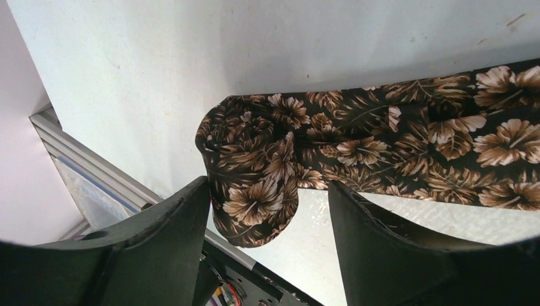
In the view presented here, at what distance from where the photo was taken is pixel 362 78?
0.414ft

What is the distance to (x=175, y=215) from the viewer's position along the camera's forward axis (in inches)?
3.80

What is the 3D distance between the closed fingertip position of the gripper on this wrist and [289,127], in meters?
0.035

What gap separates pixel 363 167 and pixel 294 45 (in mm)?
70

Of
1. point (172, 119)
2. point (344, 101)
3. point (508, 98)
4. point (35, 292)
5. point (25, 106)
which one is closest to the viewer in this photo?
point (35, 292)

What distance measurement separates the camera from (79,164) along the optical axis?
38.5cm

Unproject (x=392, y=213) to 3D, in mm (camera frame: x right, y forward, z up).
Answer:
(43, 97, -21)

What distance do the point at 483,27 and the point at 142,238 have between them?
130mm

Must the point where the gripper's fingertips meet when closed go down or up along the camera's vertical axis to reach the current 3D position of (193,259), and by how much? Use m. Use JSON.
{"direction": "down", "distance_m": 0.028}

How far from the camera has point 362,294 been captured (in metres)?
0.096

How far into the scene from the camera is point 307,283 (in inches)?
10.28

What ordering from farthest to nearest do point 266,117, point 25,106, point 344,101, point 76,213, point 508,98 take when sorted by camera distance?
point 76,213 → point 25,106 → point 266,117 → point 344,101 → point 508,98

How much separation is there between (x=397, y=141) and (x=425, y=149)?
0.011 m

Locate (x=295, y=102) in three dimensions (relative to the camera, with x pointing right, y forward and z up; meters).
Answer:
(0.012, 0.144, 0.027)

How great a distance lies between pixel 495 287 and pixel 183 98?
0.631ft

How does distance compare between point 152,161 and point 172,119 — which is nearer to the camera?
point 172,119

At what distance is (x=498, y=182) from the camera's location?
0.370 feet

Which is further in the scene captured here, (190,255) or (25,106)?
(25,106)

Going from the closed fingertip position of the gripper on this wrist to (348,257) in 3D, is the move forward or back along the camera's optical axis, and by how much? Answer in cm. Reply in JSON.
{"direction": "back", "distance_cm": 3.8}

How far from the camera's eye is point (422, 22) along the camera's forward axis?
10.3 centimetres

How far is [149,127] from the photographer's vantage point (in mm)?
240

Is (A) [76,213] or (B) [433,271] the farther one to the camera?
(A) [76,213]

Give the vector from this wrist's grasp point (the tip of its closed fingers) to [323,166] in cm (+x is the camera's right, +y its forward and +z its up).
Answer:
(3.1, 0.2, 1.1)

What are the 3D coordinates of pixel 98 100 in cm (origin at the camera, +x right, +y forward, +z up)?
(-16.4, 25.7, 5.0)

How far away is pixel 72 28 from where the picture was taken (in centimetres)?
21.3

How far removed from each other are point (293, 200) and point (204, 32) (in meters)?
0.107

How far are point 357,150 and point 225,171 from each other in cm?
6.5
